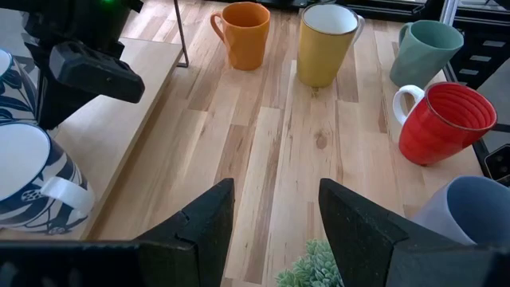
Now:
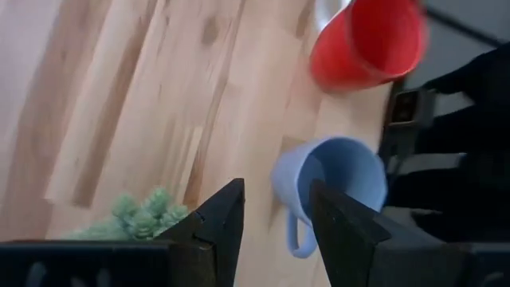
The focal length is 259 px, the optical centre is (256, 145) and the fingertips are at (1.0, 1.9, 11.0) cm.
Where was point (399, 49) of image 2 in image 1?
[473, 117]
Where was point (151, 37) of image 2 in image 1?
[283, 150]
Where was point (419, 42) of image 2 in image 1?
[489, 107]
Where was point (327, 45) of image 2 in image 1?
[415, 123]
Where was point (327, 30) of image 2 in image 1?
[412, 116]
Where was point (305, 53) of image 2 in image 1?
[394, 142]
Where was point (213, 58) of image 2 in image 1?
[328, 156]
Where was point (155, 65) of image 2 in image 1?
[290, 168]
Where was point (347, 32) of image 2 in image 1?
[430, 110]
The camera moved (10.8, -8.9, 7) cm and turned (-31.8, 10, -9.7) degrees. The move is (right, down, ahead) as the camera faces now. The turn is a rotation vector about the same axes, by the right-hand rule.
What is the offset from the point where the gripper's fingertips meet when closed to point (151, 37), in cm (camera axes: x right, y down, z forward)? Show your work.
Match in image 1: (283, 150)
Lens distortion: small
Corrected for the turn = (283, 150) rotated by (31.8, -10, 9.7) degrees = (250, -7)
Disparity in x = 250 − 151 = 99 px
Pixels from centre = 250 − 256 = -6 px
Depth = (focal length × move right − pixels from centre × move ahead) ÷ disparity = (259 × 10.8 − (-6) × 7) ÷ 99 = (2797.2 − (-42)) ÷ 99 = 2839.2 ÷ 99 = 28.7 cm
Right of the camera ≈ -11.8 cm
Down from the camera ≈ -12.2 cm
From the fingertips = (right, down, depth) − fingertips = (-11.8, -12.2, 28.7) − (1.0, 1.9, 11.0) = (-12.8, -14.1, 17.7) cm
Between the fingers? no
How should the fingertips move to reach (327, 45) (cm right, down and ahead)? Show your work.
Match in image 1: (415, 123)
Lens distortion: small
Corrected for the turn = (415, 123) rotated by (31.8, -10, 9.7) degrees = (395, -6)
Disparity in x = 395 − 327 = 68 px
Pixels from centre = 395 − 256 = 139 px
Depth = (focal length × move right − pixels from centre × move ahead) ÷ disparity = (259 × 10.8 − 139 × 7) ÷ 68 = (2797.2 − 973) ÷ 68 = 1824.2 ÷ 68 = 26.8 cm
Right of the camera = (x − centre x) × depth ÷ focal length = (327 − 256) × 26.8 ÷ 259 = 7.3 cm
Down from the camera = (y − centre y) × depth ÷ focal length = (45 − 145) × 26.8 ÷ 259 = -10.3 cm
From the fingertips = (right, down, depth) − fingertips = (7.3, -10.3, 26.8) − (1.0, 1.9, 11.0) = (6.3, -12.2, 15.8) cm
Between the fingers? no
